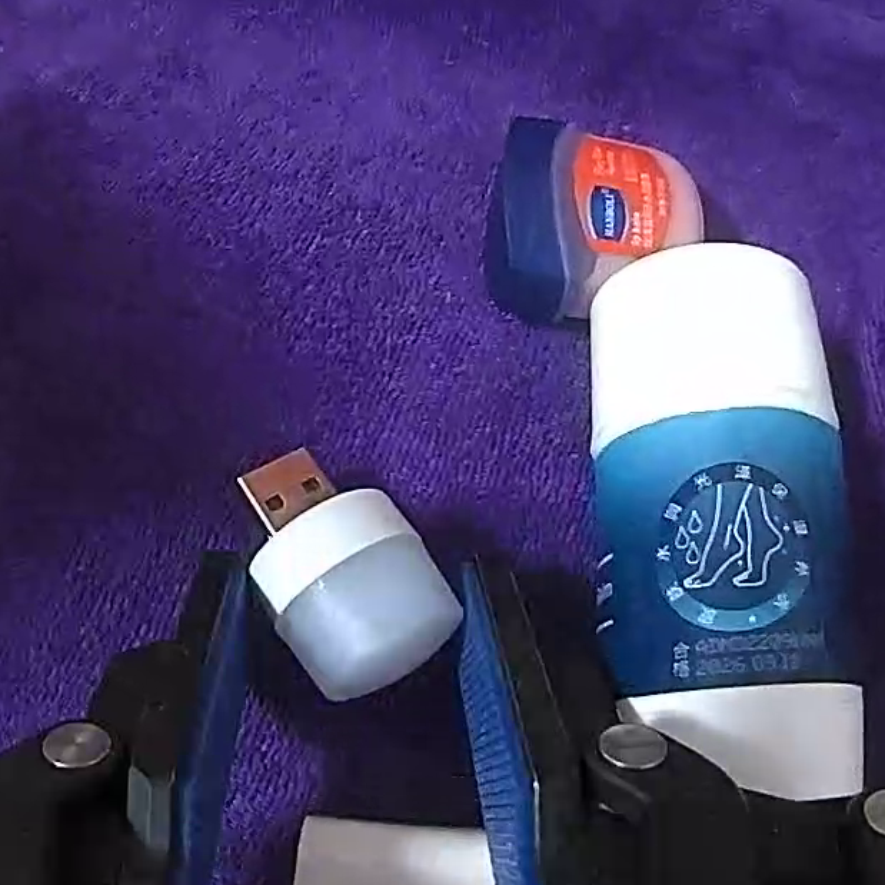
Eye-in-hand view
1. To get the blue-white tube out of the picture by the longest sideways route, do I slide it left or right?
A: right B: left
B: left
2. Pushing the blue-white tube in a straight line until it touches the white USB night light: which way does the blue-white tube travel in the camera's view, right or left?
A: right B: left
B: left
